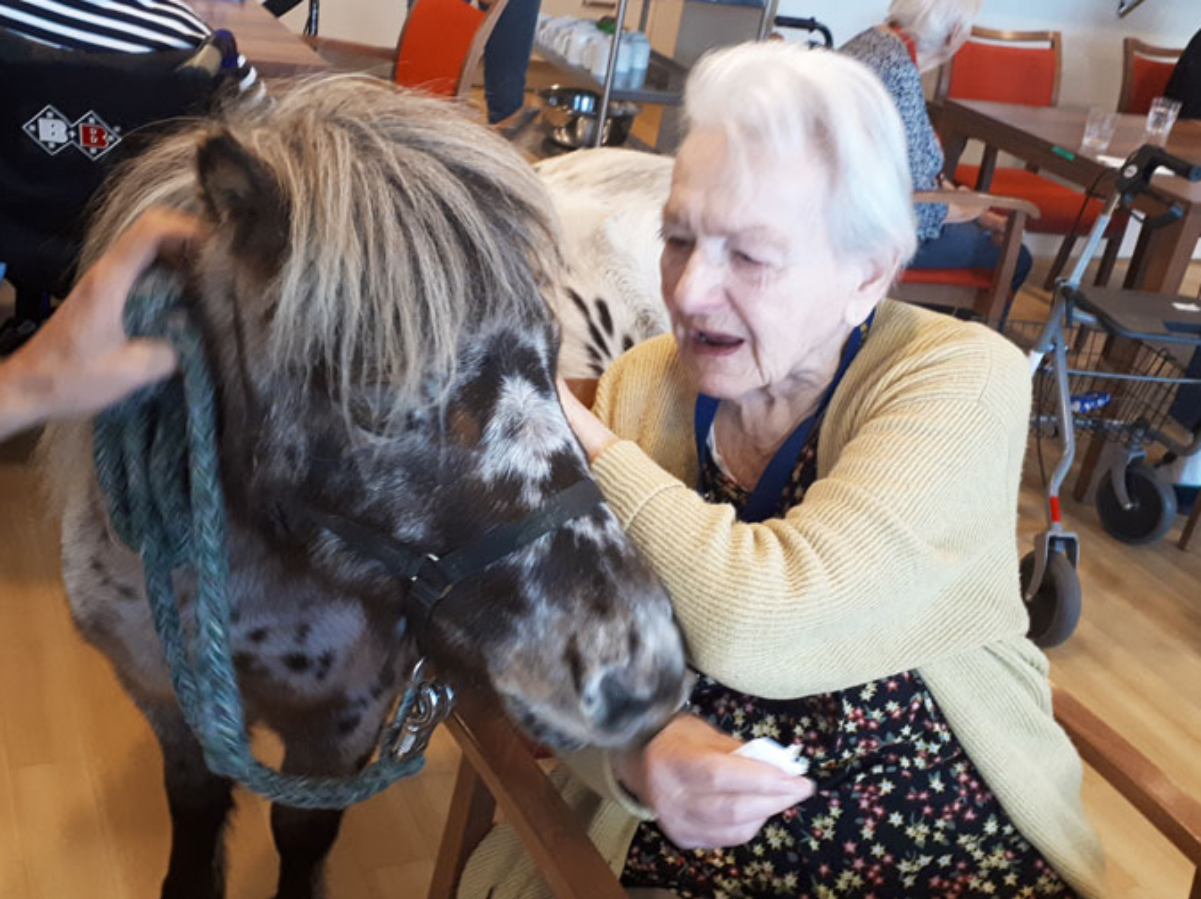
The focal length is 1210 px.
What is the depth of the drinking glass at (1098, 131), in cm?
416.0
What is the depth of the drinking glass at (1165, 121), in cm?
445.7
